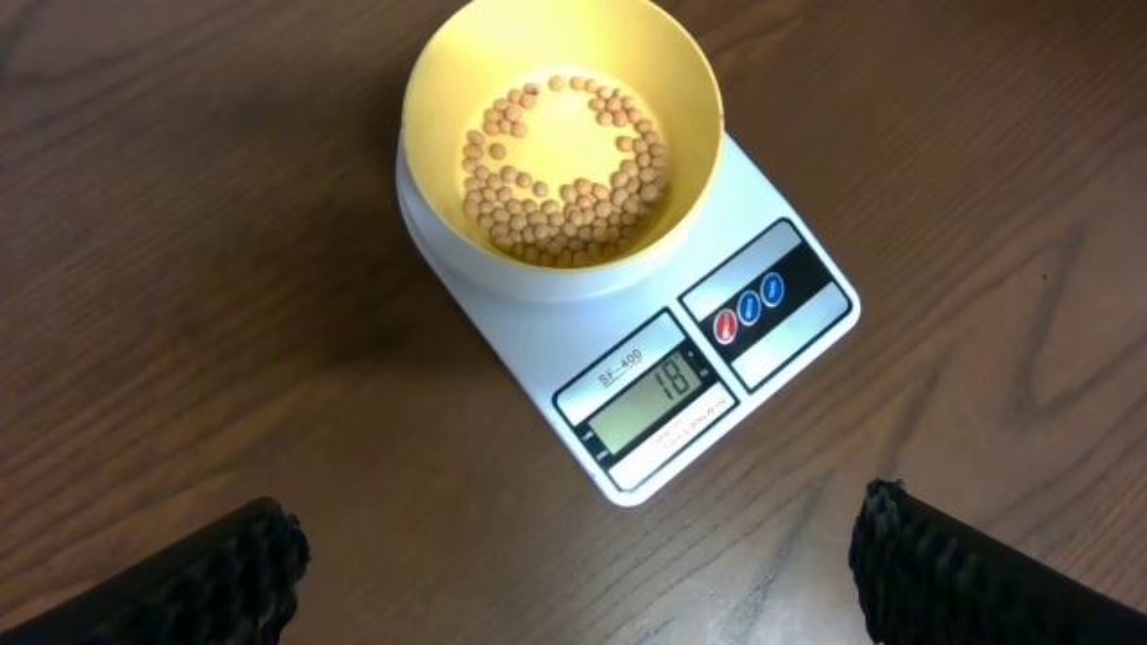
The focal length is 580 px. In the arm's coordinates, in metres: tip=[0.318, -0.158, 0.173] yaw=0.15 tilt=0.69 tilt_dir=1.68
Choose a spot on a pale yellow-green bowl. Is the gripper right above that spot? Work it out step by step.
Pale yellow-green bowl: at (565, 133)
Going straight down, the gripper lands at: (564, 486)
Error right in the image ≈ -0.002 m
Error up in the image ≈ 0.154 m
Image right, in the arm's axes = (cos(yaw), sin(yaw)) = (cos(0.15), sin(0.15)) = (0.989, 0.149)
Image up, in the arm's axes = (-sin(yaw), cos(yaw)) = (-0.149, 0.989)
Move = error right · image right + error up · image up = -0.002 · (0.989, 0.149) + 0.154 · (-0.149, 0.989) = (-0.025, 0.152) m
Target = tip + move = (0.318, -0.158) + (-0.025, 0.152) = (0.293, -0.006) m
Distance to move = √((-0.025)² + 0.152²) = 0.154 m
Lined up (within 0.02 m)? 0.154 ≥ 0.02, so no
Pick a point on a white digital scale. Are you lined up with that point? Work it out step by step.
White digital scale: at (787, 332)
Going straight down, the gripper lands at: (564, 486)
Error right in the image ≈ 0.103 m
Error up in the image ≈ 0.070 m
Image right, in the arm's axes = (cos(yaw), sin(yaw)) = (cos(0.15), sin(0.15)) = (0.989, 0.149)
Image up, in the arm's axes = (-sin(yaw), cos(yaw)) = (-0.149, 0.989)
Move = error right · image right + error up · image up = 0.103 · (0.989, 0.149) + 0.070 · (-0.149, 0.989) = (0.091, 0.085) m
Target = tip + move = (0.318, -0.158) + (0.091, 0.085) = (0.409, -0.073) m
Distance to move = √(0.091² + 0.085²) = 0.125 m
Lined up (within 0.02 m)? 0.125 ≥ 0.02, so no
